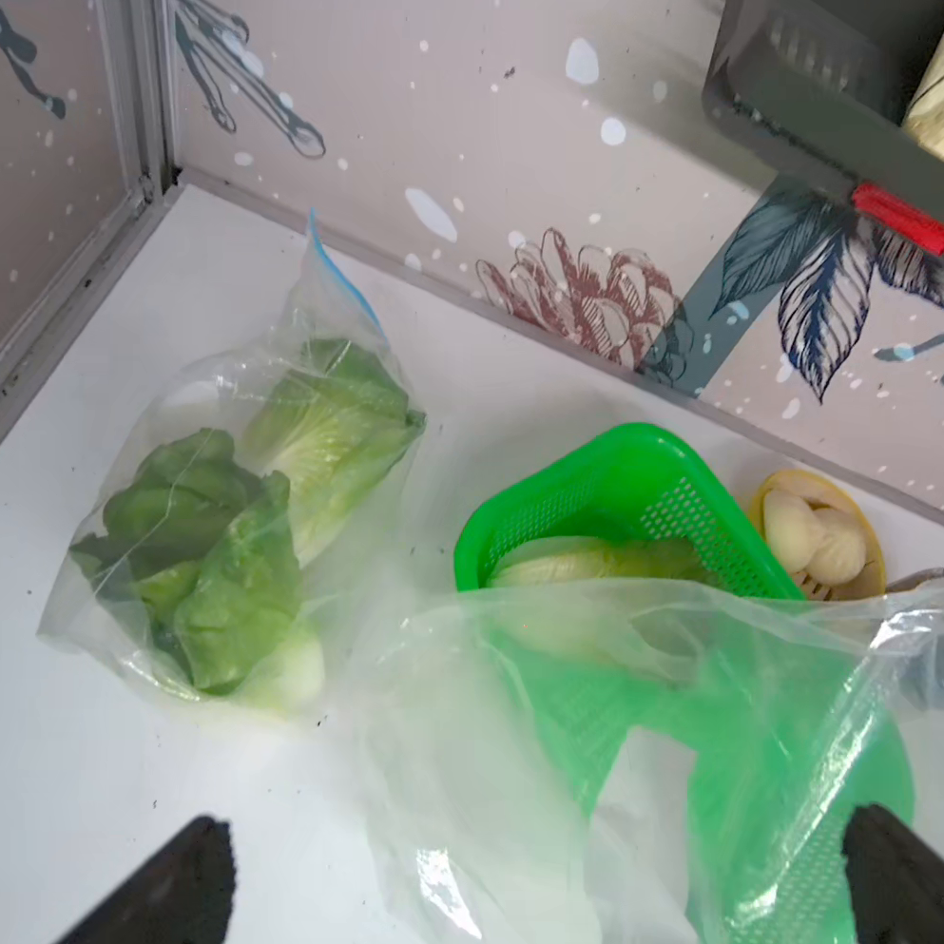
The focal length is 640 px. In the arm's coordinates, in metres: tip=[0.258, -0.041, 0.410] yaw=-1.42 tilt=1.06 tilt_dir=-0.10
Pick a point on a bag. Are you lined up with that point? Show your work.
Bag: at (202, 569)
Spot straight below the gripper: (285, 874)
Error right in the image ≈ -0.076 m
Error up in the image ≈ 0.123 m
Image right, in the arm's axes = (cos(yaw), sin(yaw)) = (cos(-1.42), sin(-1.42)) = (0.150, -0.989)
Image up, in the arm's axes = (-sin(yaw), cos(yaw)) = (0.989, 0.150)
Move = error right × image right + error up × image up = -0.076 × (0.150, -0.989) + 0.123 × (0.989, 0.150) = (0.110, 0.094) m
Goal = tip + move = (0.258, -0.041) + (0.110, 0.094) = (0.368, 0.053) m
Length of the move = √(0.110² + 0.094²) = 0.145 m
Lined up (within 0.02 m)? 0.145 ≥ 0.02, so no
